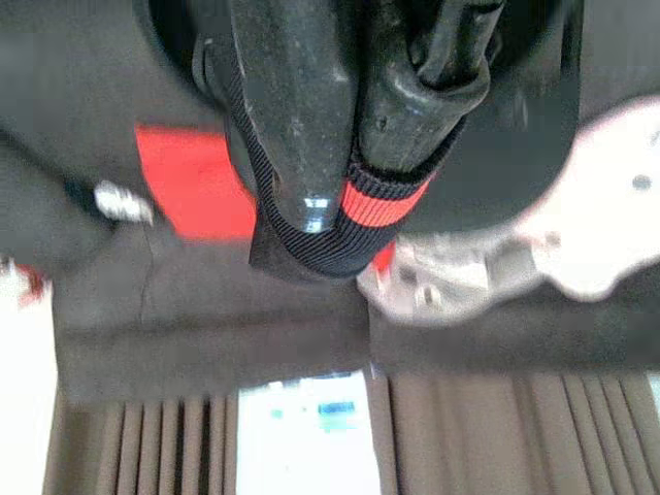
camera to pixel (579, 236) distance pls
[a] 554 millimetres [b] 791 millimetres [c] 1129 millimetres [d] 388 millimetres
[b] 791 millimetres
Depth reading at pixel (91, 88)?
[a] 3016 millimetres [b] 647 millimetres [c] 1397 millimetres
[b] 647 millimetres
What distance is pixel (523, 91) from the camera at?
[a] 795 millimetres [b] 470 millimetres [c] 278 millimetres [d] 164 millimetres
[b] 470 millimetres
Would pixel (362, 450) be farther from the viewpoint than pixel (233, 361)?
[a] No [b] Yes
[b] Yes
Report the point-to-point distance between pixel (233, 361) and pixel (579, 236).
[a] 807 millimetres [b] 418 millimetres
[a] 807 millimetres
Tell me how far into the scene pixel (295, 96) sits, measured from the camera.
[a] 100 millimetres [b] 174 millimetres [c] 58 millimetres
[c] 58 millimetres
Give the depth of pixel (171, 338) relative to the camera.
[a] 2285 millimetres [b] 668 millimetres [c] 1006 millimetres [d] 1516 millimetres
[c] 1006 millimetres
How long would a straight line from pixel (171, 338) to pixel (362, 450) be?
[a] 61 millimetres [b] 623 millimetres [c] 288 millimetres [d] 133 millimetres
[b] 623 millimetres
